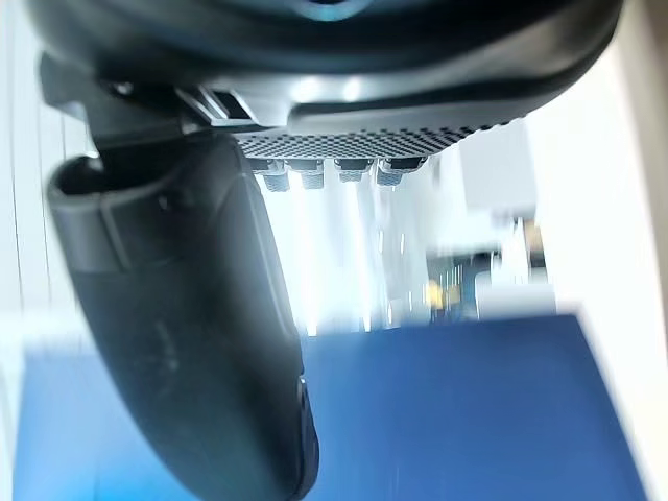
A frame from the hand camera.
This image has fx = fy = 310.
Operator: Check which of the spot at pixel <175, 270> and the spot at pixel <173, 463> is farther from the camera.
Robot: the spot at pixel <173, 463>
Operator: How far do you reckon the spot at pixel <433, 133> is from the spot at pixel <173, 463> in inches?
Robot: 3.8 inches
Operator: Can you see whether the spot at pixel <223, 109> or the spot at pixel <272, 480> is farther from the camera?
Robot: the spot at pixel <272, 480>
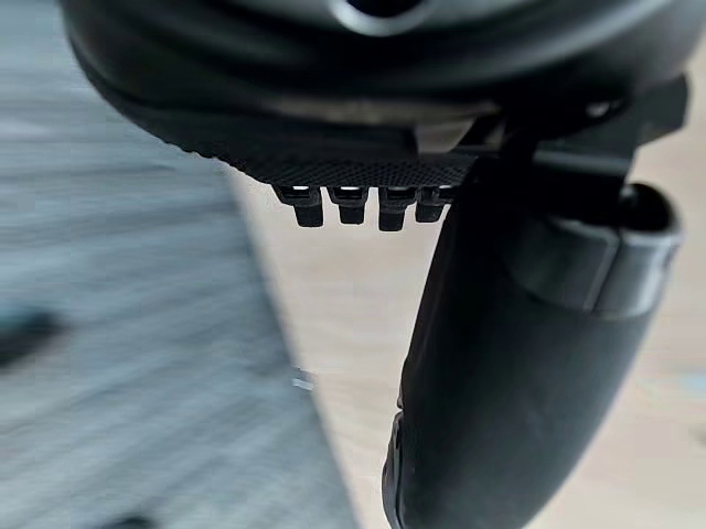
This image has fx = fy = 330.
Operator: Check which of the spot at pixel <256, 505> and the spot at pixel <115, 321> is farther from the camera.
Robot: the spot at pixel <256, 505>
Operator: How far do you reckon the spot at pixel <233, 271> is from the spot at pixel <147, 289> in inches?
Robot: 5.8 inches
Operator: Can you see whether the spot at pixel <293, 370> or the spot at pixel <466, 104> is farther from the camera?
Robot: the spot at pixel <293, 370>
